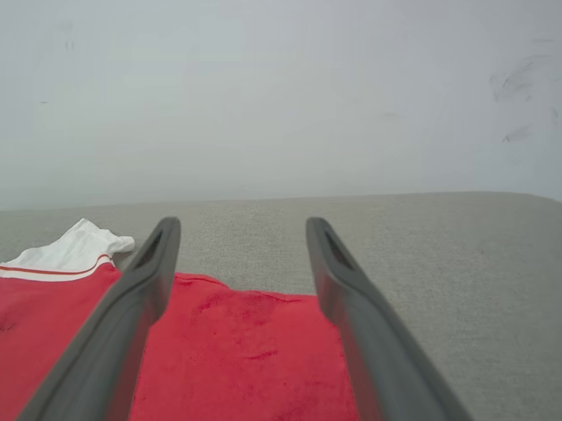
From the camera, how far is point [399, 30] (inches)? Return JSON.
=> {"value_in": 19.5}
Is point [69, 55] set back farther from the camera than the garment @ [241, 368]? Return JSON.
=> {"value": true}
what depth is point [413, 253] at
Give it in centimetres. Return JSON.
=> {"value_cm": 34.2}
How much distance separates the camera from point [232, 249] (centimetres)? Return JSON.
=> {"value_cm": 36.1}
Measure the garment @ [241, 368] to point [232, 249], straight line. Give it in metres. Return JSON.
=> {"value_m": 0.150}
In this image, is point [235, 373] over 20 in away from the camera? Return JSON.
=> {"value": false}
